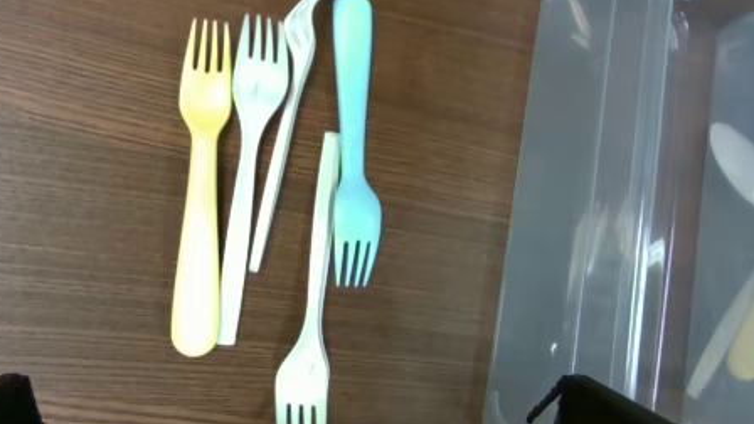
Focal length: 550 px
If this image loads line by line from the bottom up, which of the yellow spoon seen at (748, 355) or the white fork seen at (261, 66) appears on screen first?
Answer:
the yellow spoon
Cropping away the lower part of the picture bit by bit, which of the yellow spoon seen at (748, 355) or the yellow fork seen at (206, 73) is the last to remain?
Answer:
the yellow fork
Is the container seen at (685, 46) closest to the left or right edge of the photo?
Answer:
right
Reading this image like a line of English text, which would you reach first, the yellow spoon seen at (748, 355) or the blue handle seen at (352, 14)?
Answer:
the blue handle
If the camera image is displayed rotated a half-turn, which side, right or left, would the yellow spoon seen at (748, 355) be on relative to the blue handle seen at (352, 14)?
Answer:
left
